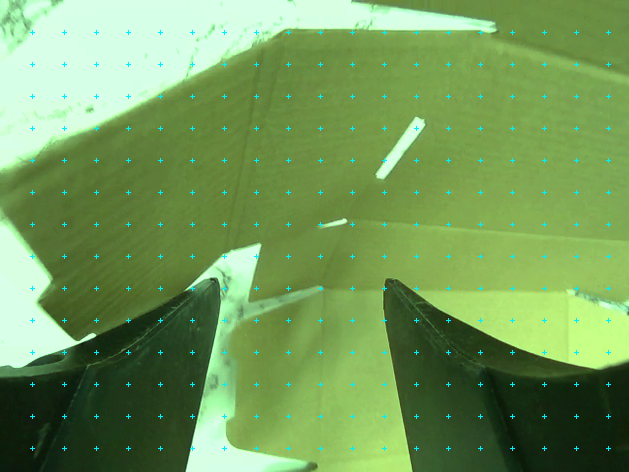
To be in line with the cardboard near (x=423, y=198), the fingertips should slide 5 cm to the right.
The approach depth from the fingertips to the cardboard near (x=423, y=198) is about 3 cm.
